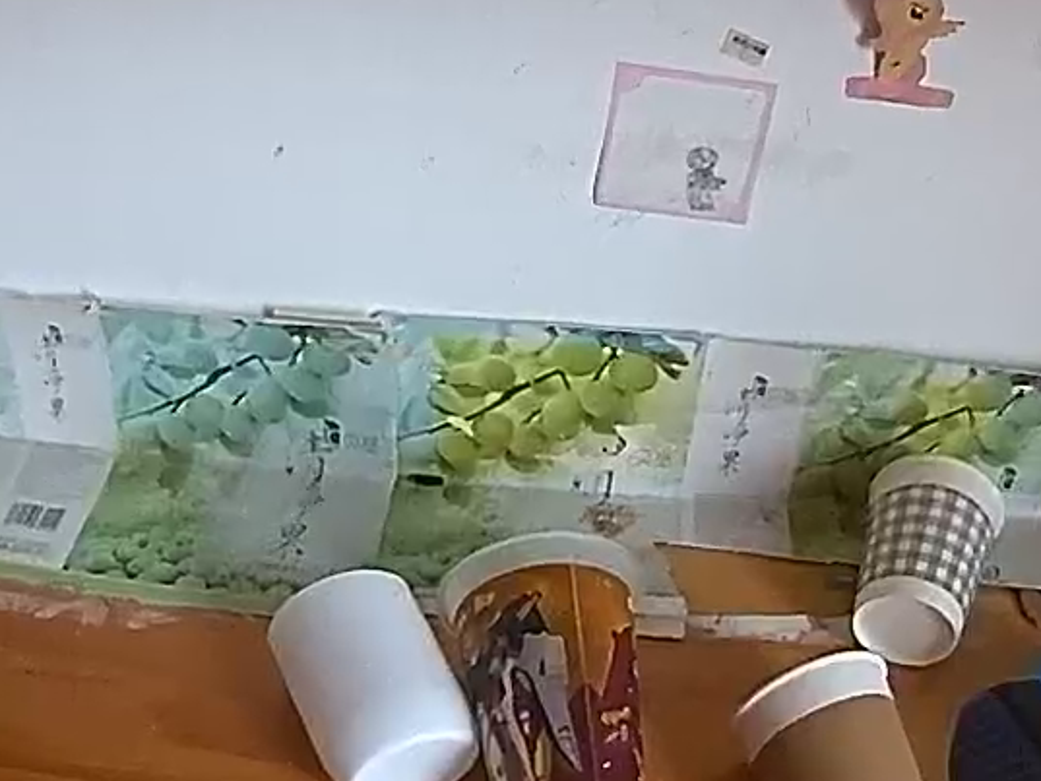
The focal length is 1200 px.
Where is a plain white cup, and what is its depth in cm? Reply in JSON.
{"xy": [373, 690], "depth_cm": 45.6}
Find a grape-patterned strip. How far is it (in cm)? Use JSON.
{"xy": [251, 413], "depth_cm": 62.6}
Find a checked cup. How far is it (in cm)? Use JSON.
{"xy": [923, 559], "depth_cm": 51.7}
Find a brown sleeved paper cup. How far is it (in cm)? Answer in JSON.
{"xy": [834, 770], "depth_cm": 42.5}
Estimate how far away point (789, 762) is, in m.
0.44
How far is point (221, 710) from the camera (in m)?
0.51
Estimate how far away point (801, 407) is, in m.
0.59
